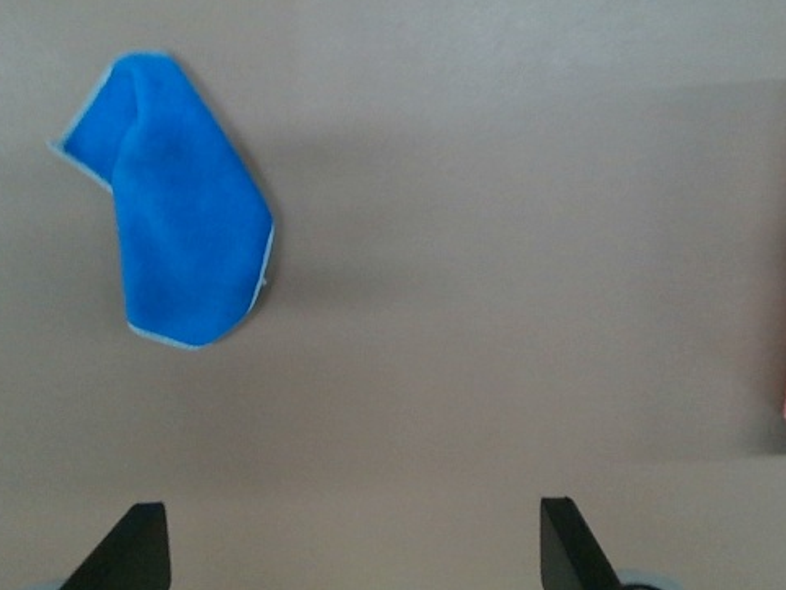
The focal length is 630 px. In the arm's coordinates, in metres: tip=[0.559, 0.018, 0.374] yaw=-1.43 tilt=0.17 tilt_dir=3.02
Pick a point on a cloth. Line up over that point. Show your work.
Cloth: pixel (175, 226)
Spot straight below the gripper: (402, 225)
Gap right in the picture ≈ -0.180 m
Gap up in the picture ≈ 0.003 m
Picture right, in the arm's axes = (cos(yaw), sin(yaw)) = (cos(-1.43), sin(-1.43)) = (0.140, -0.990)
Picture up, in the arm's axes = (-sin(yaw), cos(yaw)) = (0.990, 0.140)
Move = gap right * picture right + gap up * picture up = -0.180 * (0.140, -0.990) + 0.003 * (0.990, 0.140) = (-0.022, 0.179) m
Target = tip + move = (0.559, 0.018) + (-0.022, 0.179) = (0.537, 0.197) m
Distance to move = sqrt((-0.022)^2 + 0.179^2) = 0.180 m
Lined up to begin with (within 0.02 m)? 0.180 >= 0.02, so no
